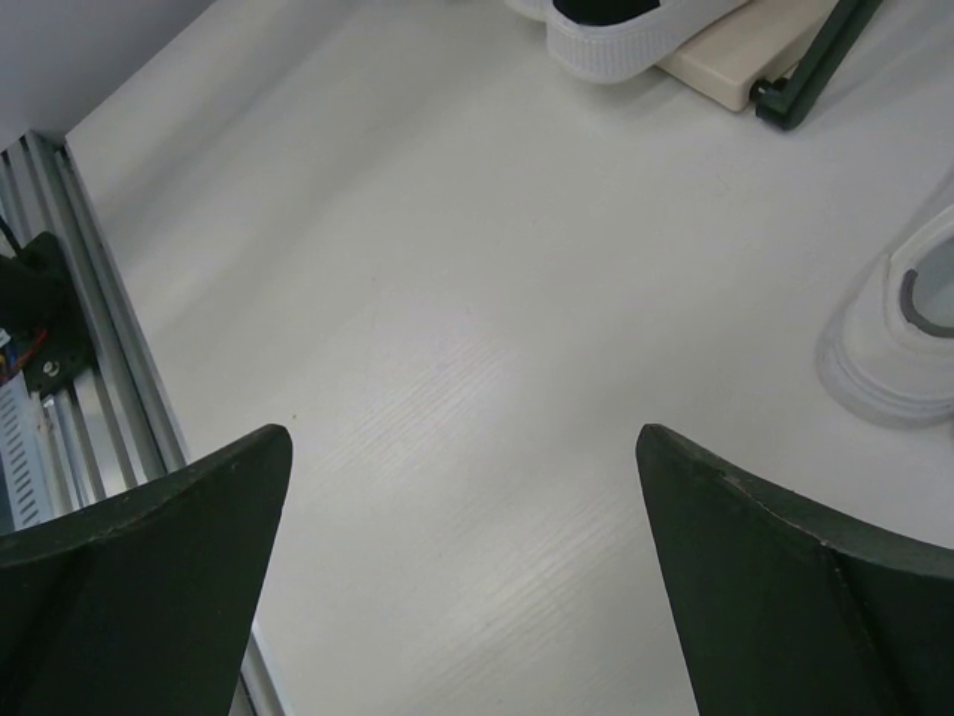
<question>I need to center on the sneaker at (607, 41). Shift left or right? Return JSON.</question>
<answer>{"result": "right"}</answer>
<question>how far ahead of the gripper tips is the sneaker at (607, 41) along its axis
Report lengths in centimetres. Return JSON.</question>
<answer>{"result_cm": 30.0}</answer>
